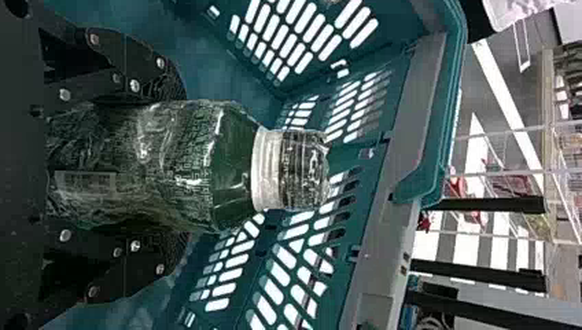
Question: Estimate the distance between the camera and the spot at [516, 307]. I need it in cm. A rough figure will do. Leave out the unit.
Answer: 146

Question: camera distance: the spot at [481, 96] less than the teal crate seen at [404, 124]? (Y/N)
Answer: N

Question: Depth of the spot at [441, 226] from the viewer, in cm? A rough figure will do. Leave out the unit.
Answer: 228

